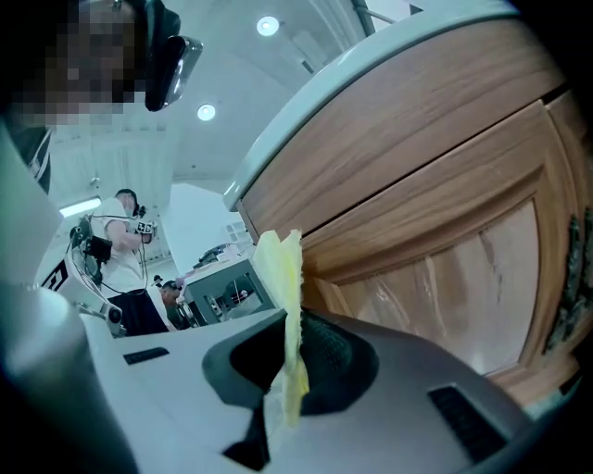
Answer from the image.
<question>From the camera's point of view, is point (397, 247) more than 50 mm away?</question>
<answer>Yes</answer>
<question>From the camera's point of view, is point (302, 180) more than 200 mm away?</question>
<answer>No</answer>
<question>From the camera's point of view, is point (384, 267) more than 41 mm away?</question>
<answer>Yes</answer>
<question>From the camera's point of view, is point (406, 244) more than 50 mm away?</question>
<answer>Yes</answer>
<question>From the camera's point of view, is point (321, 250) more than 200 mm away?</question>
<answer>No</answer>
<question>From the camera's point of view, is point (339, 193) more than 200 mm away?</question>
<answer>No</answer>
